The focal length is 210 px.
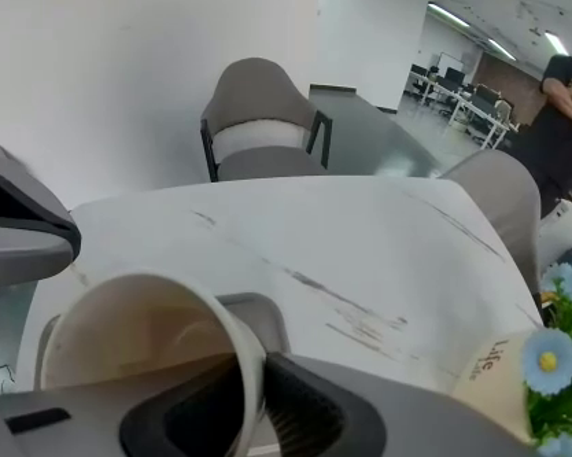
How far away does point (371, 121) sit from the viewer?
9.395 ft

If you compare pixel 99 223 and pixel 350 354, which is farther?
pixel 99 223

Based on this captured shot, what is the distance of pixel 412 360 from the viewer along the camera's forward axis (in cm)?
15.7

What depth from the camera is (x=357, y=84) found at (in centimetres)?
334.2

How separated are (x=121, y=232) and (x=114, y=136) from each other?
3.305 ft

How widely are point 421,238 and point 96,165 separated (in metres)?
1.422

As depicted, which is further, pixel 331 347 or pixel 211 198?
pixel 211 198

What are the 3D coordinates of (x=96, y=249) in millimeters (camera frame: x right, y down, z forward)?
(-233, 19, 193)

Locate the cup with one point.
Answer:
[141, 328]

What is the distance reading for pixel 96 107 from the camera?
678 millimetres

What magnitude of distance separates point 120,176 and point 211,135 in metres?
0.699

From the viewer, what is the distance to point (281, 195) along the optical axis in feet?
0.910

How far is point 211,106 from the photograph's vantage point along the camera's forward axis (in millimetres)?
774

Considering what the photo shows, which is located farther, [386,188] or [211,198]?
[386,188]

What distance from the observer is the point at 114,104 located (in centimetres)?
70.9

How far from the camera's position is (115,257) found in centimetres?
19.0

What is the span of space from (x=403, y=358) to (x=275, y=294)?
0.446 feet

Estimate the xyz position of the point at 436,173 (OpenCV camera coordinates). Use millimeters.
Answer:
(1760, -667, 2188)
